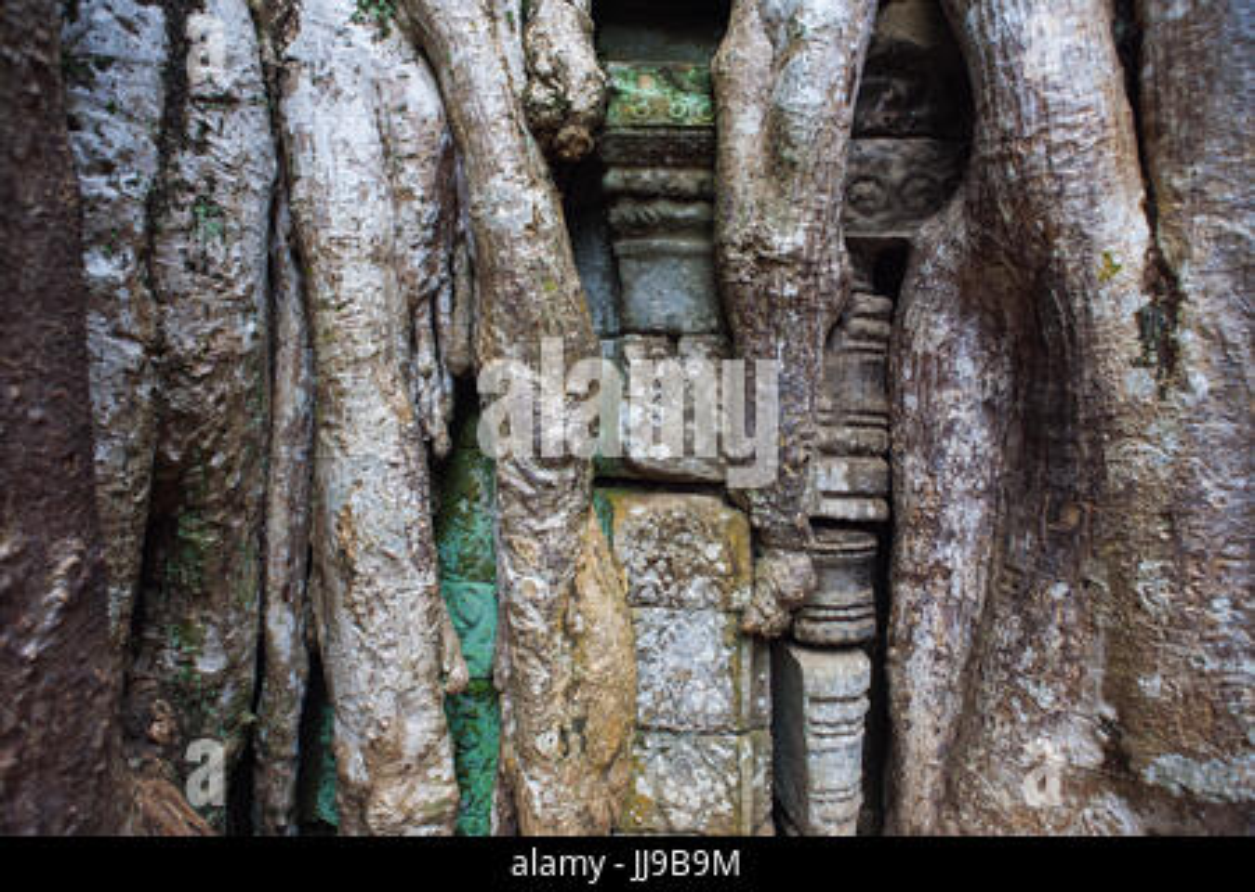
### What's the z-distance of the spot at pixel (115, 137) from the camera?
1.34 m

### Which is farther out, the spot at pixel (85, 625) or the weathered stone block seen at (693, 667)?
the weathered stone block seen at (693, 667)

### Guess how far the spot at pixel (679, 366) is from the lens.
1.67 m

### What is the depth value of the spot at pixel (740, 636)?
1.65 m

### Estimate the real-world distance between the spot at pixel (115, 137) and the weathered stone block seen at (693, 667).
1.37 m

